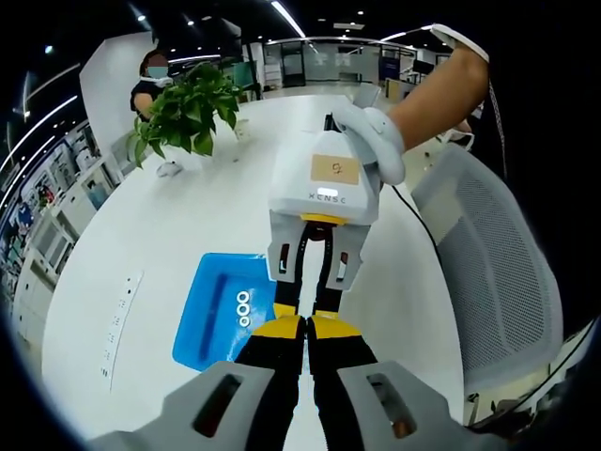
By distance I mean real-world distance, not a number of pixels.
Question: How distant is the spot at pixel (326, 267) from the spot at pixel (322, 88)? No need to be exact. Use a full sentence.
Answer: The spot at pixel (322, 88) and the spot at pixel (326, 267) sit about 6285 millimeters from each other.

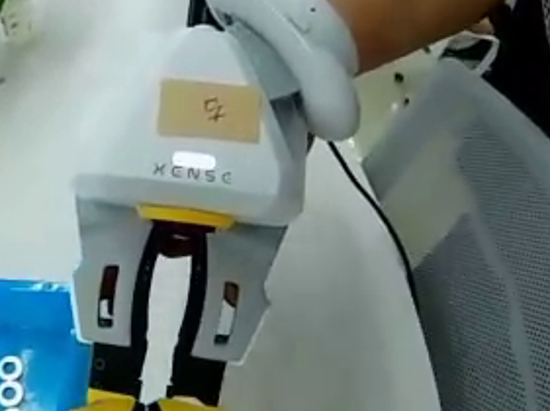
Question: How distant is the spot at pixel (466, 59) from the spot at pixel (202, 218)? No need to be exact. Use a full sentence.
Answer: The spot at pixel (202, 218) and the spot at pixel (466, 59) sit about 2312 millimeters from each other.

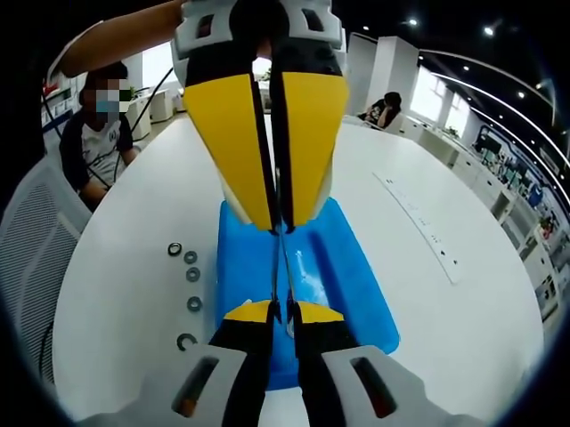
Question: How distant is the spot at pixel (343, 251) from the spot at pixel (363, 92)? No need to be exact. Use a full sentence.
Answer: The spot at pixel (363, 92) and the spot at pixel (343, 251) sit about 4669 millimeters from each other.

